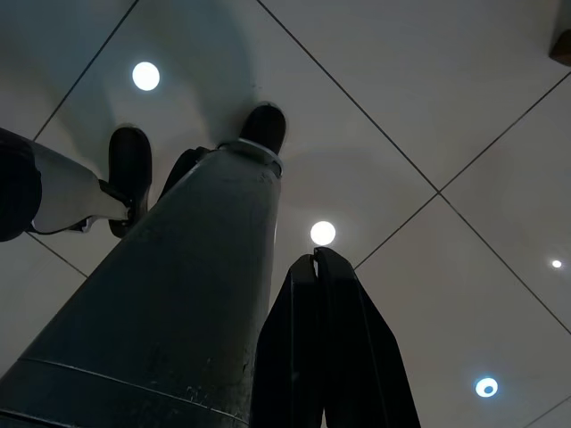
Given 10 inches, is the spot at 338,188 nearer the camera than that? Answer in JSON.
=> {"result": false}
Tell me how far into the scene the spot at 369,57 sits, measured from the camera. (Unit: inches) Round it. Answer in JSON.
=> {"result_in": 22}
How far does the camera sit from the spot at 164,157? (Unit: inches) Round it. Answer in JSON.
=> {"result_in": 23}
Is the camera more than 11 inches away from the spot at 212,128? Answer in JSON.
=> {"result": true}
